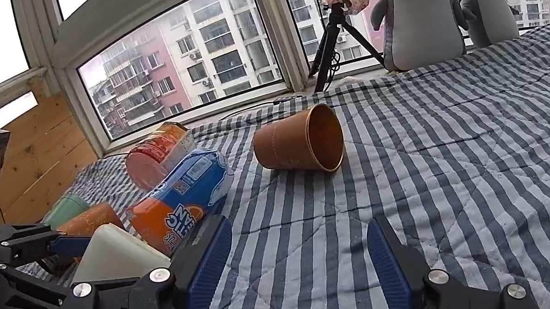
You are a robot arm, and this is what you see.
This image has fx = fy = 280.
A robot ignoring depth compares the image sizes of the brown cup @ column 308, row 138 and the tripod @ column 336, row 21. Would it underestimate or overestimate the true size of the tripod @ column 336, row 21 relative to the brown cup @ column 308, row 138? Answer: Underestimate
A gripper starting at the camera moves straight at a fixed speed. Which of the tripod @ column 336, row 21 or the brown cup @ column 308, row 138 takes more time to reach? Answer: The tripod
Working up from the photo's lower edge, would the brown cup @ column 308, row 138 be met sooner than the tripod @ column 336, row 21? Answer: Yes
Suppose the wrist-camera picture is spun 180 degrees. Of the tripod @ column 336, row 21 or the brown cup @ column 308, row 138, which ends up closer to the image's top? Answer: The brown cup
